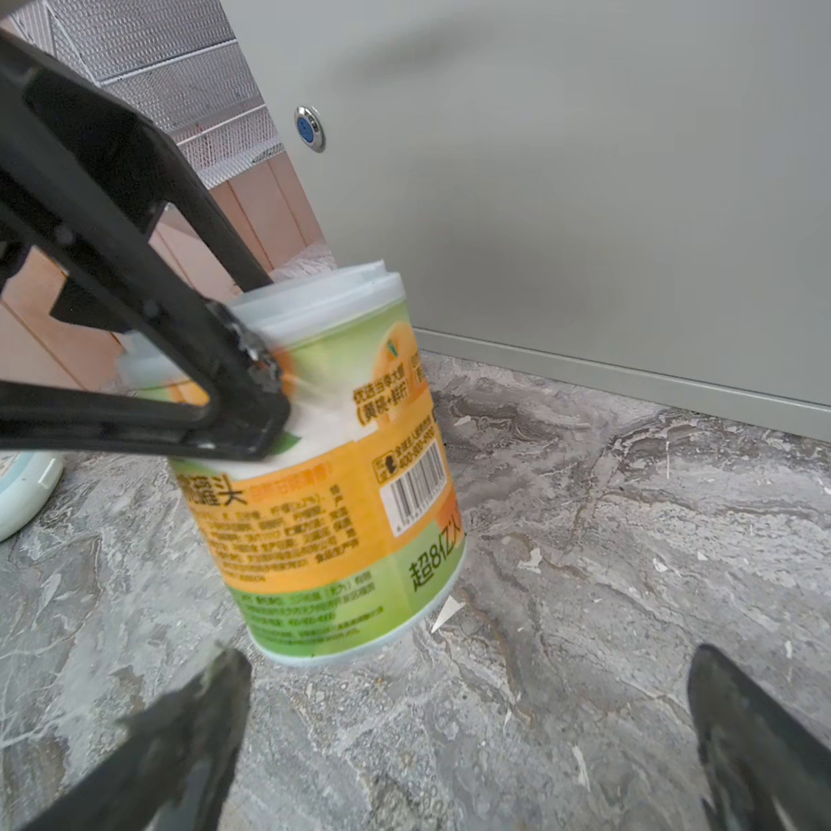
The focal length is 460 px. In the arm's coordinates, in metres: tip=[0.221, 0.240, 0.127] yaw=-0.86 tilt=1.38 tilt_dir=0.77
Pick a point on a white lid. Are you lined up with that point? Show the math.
White lid: at (340, 302)
Where the gripper would land, going straight down: (552, 825)
Error right in the image: about -0.012 m
Error up in the image: about 0.054 m
Image right, in the arm's axes = (cos(yaw), sin(yaw)) = (cos(-0.86), sin(-0.86)) = (0.652, -0.758)
Image up, in the arm's axes = (-sin(yaw), cos(yaw)) = (0.758, 0.652)
Move = error right * image right + error up * image up = -0.012 * (0.652, -0.758) + 0.054 * (0.758, 0.652) = (0.033, 0.044) m
Target = tip + move = (0.221, 0.240) + (0.033, 0.044) = (0.254, 0.284) m
Distance to move = sqrt(0.033^2 + 0.044^2) = 0.055 m
Lined up (within 0.02 m)? 0.055 >= 0.02, so no
